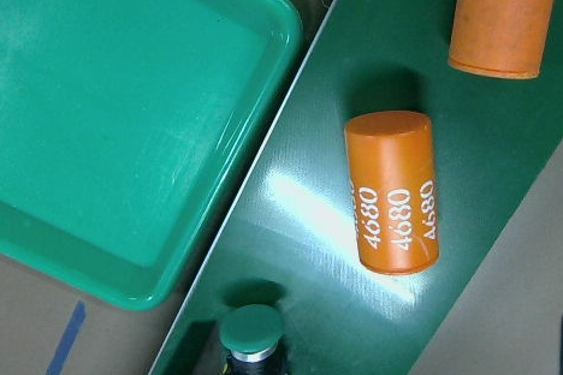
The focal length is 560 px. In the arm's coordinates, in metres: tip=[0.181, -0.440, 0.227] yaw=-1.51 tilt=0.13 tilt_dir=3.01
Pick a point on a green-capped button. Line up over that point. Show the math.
Green-capped button: at (253, 327)
Where the gripper would land: (374, 186)
Gap right in the image ≈ -0.074 m
Gap up in the image ≈ -0.102 m
Image right, in the arm's axes = (cos(yaw), sin(yaw)) = (cos(-1.51), sin(-1.51)) = (0.061, -0.998)
Image up, in the arm's axes = (-sin(yaw), cos(yaw)) = (0.998, 0.061)
Move = gap right · image right + gap up · image up = -0.074 · (0.061, -0.998) + (-0.102) · (0.998, 0.061) = (-0.106, 0.068) m
New position = tip + move = (0.181, -0.440) + (-0.106, 0.068) = (0.075, -0.372) m
Distance to move = √((-0.106)² + 0.068²) = 0.126 m
Lined up to begin with (within 0.02 m)? 0.126 ≥ 0.02, so no
